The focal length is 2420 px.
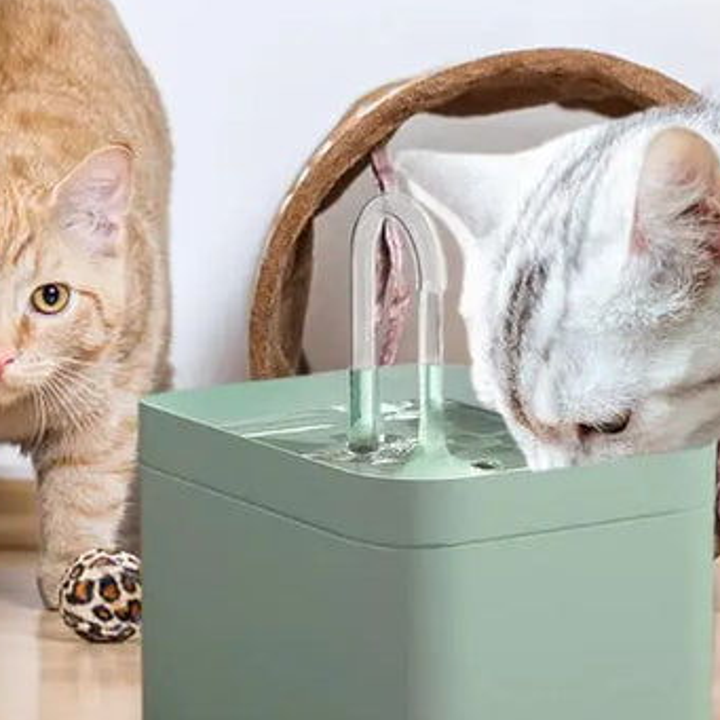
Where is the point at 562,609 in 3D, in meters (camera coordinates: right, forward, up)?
(0.13, 1.53, -0.16)

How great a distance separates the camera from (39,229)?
2.23 meters

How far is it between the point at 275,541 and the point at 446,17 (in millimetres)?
1269

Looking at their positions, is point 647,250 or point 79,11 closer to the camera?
point 647,250

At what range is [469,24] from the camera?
8.95ft

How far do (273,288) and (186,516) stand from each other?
2.48ft

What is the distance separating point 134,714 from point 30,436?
0.40 meters

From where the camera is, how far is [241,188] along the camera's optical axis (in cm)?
274

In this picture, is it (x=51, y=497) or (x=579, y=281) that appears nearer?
(x=579, y=281)

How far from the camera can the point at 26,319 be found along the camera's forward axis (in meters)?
2.23

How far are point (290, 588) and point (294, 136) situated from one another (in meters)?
1.25

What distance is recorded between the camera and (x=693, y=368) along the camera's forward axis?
160 cm

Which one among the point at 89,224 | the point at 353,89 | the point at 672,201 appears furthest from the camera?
the point at 353,89

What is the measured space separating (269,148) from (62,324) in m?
0.56

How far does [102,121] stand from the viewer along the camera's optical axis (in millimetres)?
2396

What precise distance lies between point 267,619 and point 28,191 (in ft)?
2.58

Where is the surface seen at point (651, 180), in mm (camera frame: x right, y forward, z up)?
(179, 1487, 110)

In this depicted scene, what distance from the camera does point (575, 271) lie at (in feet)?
5.27

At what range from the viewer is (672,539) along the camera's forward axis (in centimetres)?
157

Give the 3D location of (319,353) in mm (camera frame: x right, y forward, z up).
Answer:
(-46, 2773, 7)

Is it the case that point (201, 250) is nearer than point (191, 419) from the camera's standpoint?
No

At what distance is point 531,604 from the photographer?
1.52 m

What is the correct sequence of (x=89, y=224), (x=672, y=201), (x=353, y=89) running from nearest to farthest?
1. (x=672, y=201)
2. (x=89, y=224)
3. (x=353, y=89)
